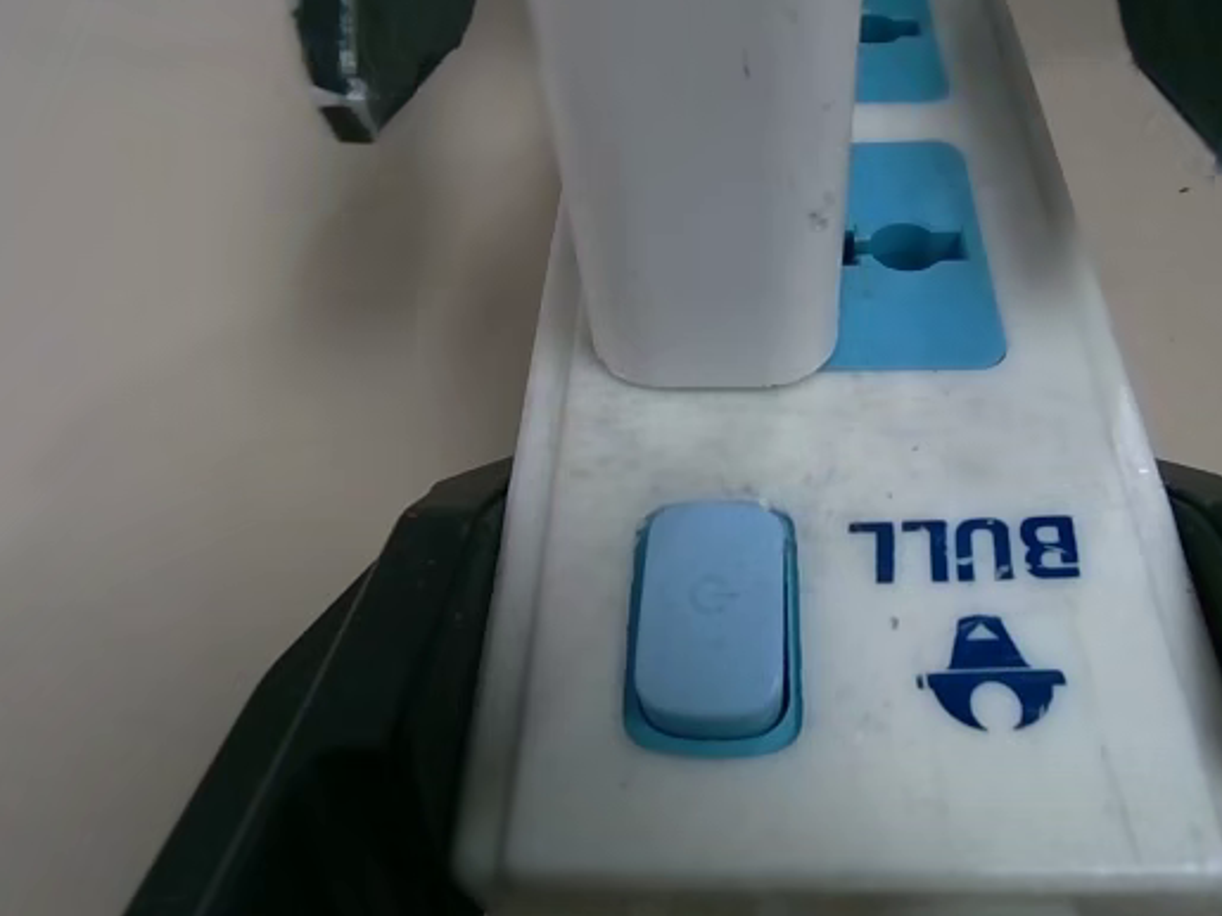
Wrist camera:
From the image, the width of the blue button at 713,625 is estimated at 0.4 in.
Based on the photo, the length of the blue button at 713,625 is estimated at 0.7 in.
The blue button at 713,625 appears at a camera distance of 2.7 in.
